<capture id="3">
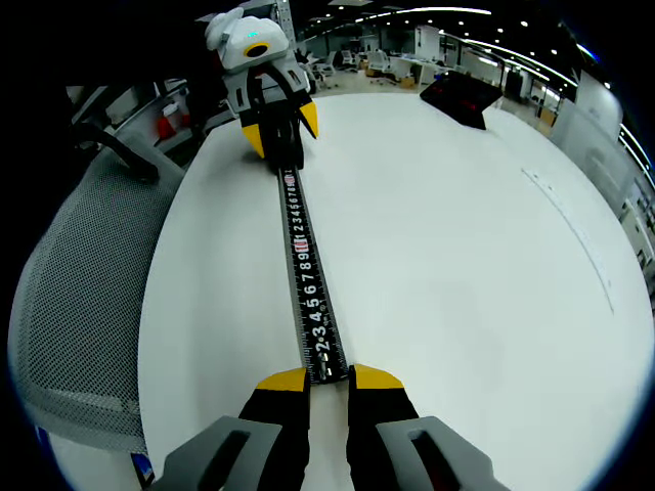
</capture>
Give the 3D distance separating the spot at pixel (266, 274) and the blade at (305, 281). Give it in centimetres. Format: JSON {"value_cm": 4.2}
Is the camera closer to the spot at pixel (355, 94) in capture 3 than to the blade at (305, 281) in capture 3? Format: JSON {"value": false}
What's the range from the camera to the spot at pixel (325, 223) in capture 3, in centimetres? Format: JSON {"value_cm": 19.9}
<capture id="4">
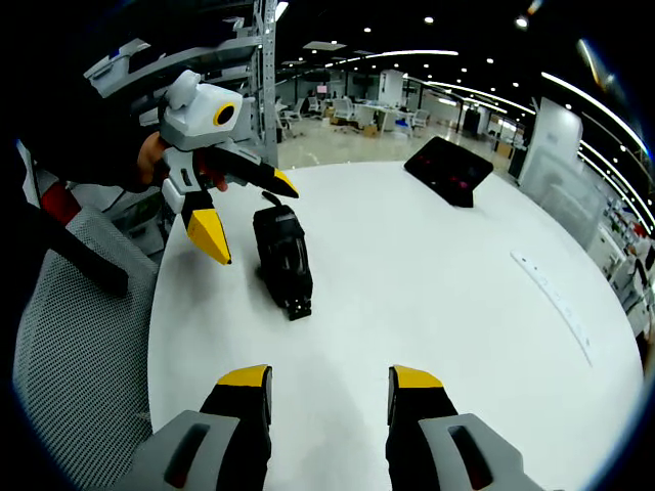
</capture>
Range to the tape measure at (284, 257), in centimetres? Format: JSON {"value_cm": 20.0}
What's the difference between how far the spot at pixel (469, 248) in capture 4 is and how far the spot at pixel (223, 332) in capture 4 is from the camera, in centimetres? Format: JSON {"value_cm": 11.5}
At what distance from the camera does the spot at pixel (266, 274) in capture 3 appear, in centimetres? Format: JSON {"value_cm": 17.4}
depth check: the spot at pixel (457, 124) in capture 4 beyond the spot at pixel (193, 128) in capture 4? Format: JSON {"value": true}
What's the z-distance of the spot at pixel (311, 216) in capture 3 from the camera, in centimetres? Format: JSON {"value_cm": 20.6}
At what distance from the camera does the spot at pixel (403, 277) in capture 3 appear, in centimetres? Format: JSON {"value_cm": 16.3}
